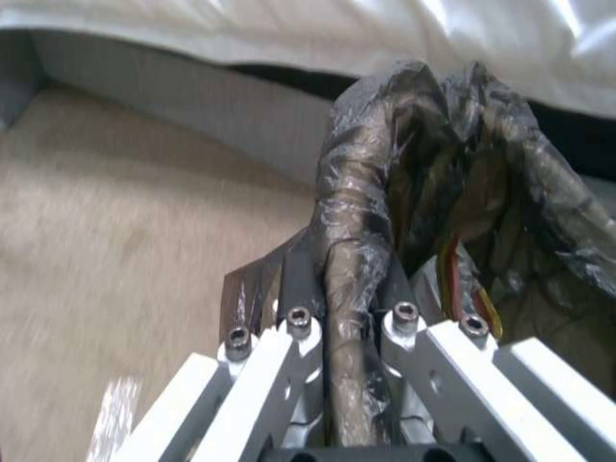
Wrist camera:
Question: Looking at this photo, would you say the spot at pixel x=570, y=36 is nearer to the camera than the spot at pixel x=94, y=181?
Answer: yep

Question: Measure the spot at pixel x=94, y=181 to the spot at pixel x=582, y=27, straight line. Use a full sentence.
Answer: Going straight from the spot at pixel x=94, y=181 to the spot at pixel x=582, y=27 covers 32.6 inches.

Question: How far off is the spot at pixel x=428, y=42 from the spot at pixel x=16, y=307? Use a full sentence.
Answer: A straight line from the spot at pixel x=16, y=307 to the spot at pixel x=428, y=42 would be 27.0 inches long.

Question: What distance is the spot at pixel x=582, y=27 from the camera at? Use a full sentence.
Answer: Measured from the camera, the spot at pixel x=582, y=27 is 16.6 inches away.

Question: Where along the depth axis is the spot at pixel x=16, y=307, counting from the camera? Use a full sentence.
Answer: From the look of it, the spot at pixel x=16, y=307 is 18.9 inches from the camera.

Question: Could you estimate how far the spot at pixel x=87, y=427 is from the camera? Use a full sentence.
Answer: The z-distance from the camera to the spot at pixel x=87, y=427 is 17.0 inches.

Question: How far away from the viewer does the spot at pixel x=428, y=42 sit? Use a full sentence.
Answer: Measured from the camera, the spot at pixel x=428, y=42 is 17.4 inches away.

